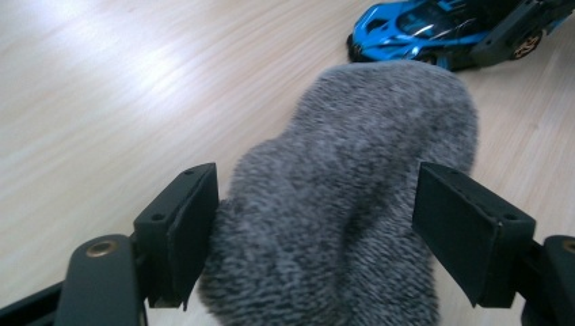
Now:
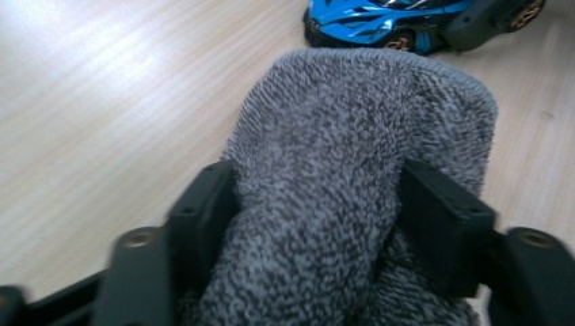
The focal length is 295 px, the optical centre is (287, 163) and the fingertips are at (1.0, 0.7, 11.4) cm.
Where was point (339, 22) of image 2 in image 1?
[377, 47]
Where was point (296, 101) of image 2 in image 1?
[342, 102]
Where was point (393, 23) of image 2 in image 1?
[419, 50]
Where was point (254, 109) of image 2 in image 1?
[309, 109]
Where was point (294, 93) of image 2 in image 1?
[340, 96]
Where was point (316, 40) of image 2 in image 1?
[358, 60]
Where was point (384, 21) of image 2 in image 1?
[412, 47]
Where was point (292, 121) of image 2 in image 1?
[340, 116]
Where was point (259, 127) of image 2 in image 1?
[314, 120]
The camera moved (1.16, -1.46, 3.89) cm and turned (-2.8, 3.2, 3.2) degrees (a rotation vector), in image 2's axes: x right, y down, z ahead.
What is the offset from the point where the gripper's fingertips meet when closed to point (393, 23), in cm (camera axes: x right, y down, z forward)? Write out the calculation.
Match in image 1: (419, 50)
Lens distortion: small
Without the rotation = (419, 50) rotated by (2.8, -3.2, -3.2) degrees = (395, 29)
Disparity in y = 29 - 23 = 6 px, too small to triangulate
Estimated depth ≈ 14.7 cm
Right of the camera = (x - centre x) × depth / focal length = (393 - 287) × 14.7 / 295 = 5.3 cm
Down from the camera = (y - centre y) × depth / focal length = (23 - 163) × 14.7 / 295 = -7.0 cm
Offset = (right, down, depth) - fingertips = (5.3, -7.0, 14.7) - (1.0, 0.7, 11.4) = (4.3, -7.7, 3.3) cm
Between the fingers? no
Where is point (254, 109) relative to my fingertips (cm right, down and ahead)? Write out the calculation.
Match in image 1: (309, 109)
Lens distortion: small
Without the rotation = (309, 109) rotated by (2.8, -3.2, -3.2) degrees = (289, 93)
Disparity in x = 289 - 254 = 35 px
Pixels from centre = 289 - 287 = 2 px
Depth = (focal length × move right - pixels from centre × move ahead) / disparity = (295 × 1.16 - 2 × 3.89) / 35 = (342.2 - 7.78) / 35 = 334.42 / 35 = 9.6 cm
Right of the camera = (x - centre x) × depth / focal length = (254 - 287) × 9.6 / 295 = -1.1 cm
Down from the camera = (y - centre y) × depth / focal length = (109 - 163) × 9.6 / 295 = -1.8 cm
Offset = (right, down, depth) - fingertips = (-1.1, -1.8, 9.6) - (1.0, 0.7, 11.4) = (-2.1, -2.5, -1.8) cm
Between the fingers? no
